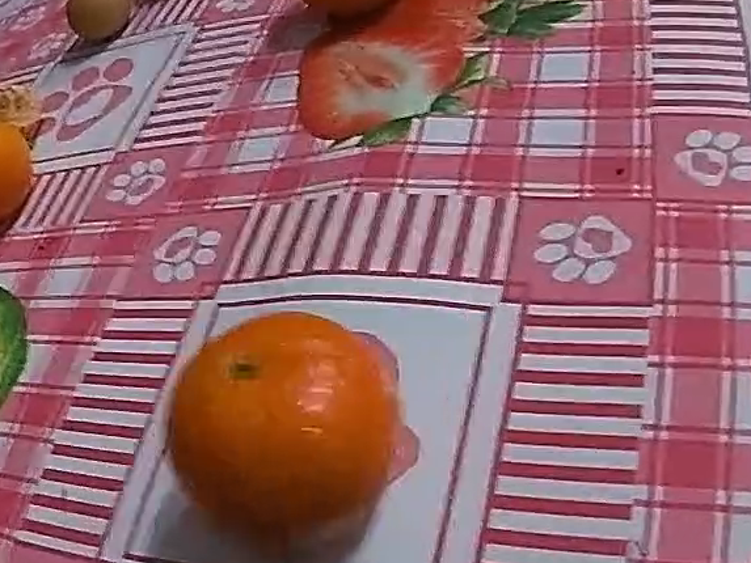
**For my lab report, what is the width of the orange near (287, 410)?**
About 3.7 cm, judging by the image.

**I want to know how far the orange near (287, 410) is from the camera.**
11.9 cm.

